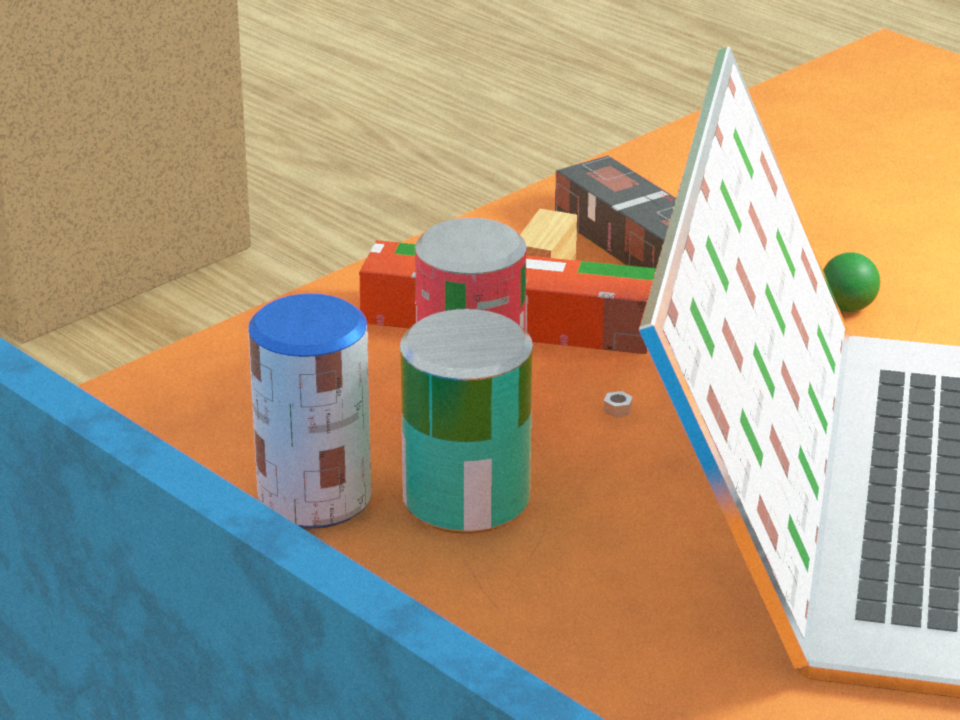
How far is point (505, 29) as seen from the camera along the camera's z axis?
3797mm

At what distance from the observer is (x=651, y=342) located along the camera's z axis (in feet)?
3.68

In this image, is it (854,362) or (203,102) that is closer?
(854,362)

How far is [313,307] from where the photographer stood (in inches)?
51.07

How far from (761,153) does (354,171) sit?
6.476ft

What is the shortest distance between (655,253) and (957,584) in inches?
15.21

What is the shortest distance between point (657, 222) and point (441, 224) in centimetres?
23.4

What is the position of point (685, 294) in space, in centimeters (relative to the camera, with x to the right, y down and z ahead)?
(10.5, -3.3, 117.7)

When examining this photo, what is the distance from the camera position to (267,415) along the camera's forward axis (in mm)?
1290

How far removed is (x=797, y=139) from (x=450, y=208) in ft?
4.92

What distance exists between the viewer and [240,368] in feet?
4.84

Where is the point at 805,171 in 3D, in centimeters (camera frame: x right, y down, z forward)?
(24.3, -14.1, 172.3)

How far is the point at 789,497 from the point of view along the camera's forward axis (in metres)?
1.25

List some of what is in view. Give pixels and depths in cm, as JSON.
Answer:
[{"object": "ball", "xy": [852, 280], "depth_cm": 151.6}]

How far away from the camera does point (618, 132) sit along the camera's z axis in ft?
11.34

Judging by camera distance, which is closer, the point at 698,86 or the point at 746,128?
the point at 746,128

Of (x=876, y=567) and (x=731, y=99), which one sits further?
(x=731, y=99)

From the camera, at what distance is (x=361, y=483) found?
132.3 centimetres
